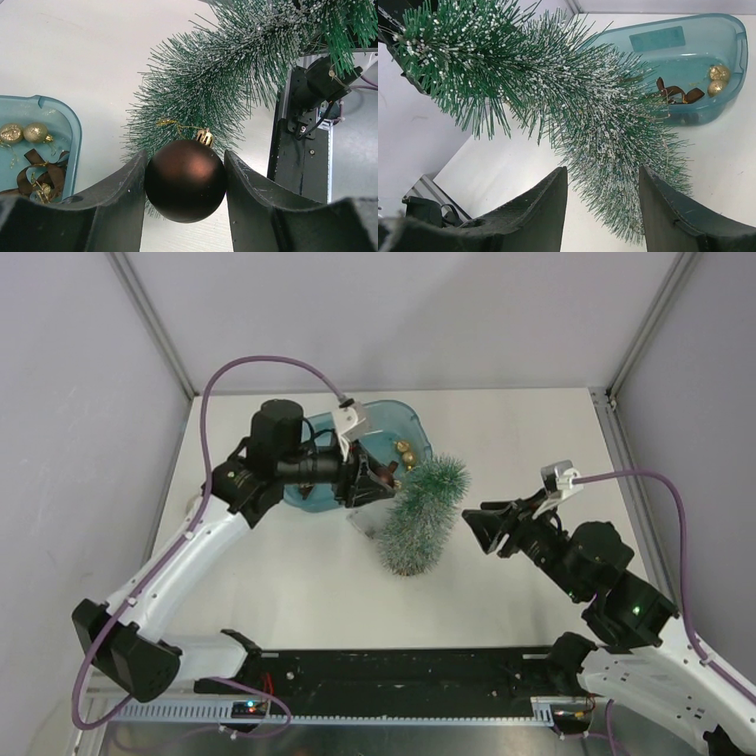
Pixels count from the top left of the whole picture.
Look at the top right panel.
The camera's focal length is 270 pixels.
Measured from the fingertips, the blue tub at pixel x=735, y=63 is 40.5 centimeters away.
